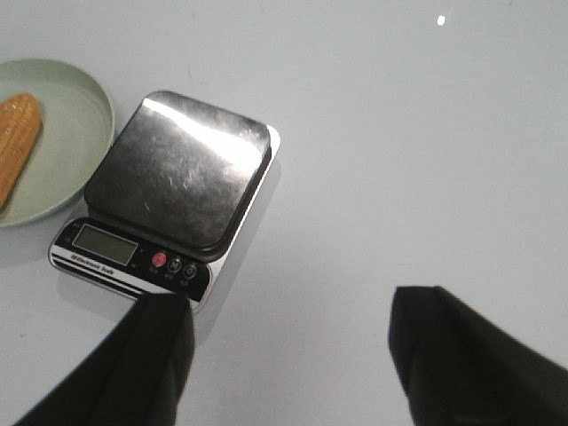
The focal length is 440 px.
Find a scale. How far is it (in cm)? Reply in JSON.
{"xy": [170, 194], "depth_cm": 39.2}
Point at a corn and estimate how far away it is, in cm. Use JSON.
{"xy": [20, 117], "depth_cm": 42.6}
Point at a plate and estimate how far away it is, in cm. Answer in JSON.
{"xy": [74, 142], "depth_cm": 45.5}
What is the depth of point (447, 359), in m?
0.087
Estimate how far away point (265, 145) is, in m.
0.418
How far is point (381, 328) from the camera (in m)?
0.378
